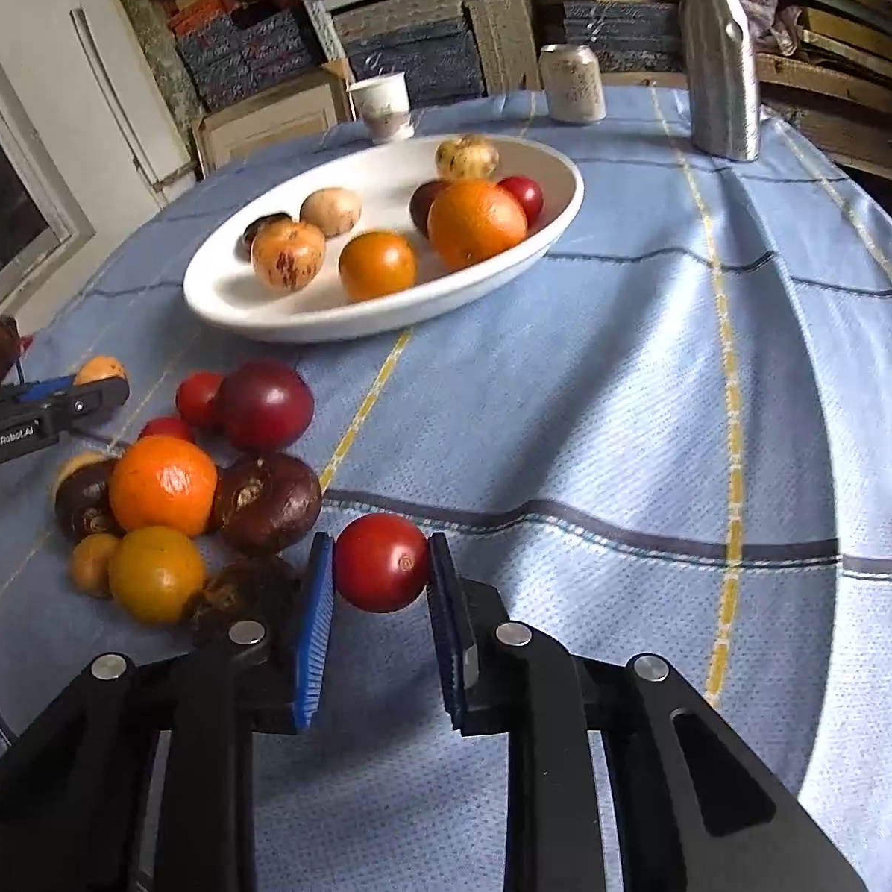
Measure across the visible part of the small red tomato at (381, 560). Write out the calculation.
Real size ≈ 2.7 cm
Edge pixels: (381, 512), (381, 614)
Size in pixels = 614 - 512 = 102 px
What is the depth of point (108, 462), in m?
0.180
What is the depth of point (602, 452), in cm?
14.2
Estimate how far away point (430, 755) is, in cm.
10.0
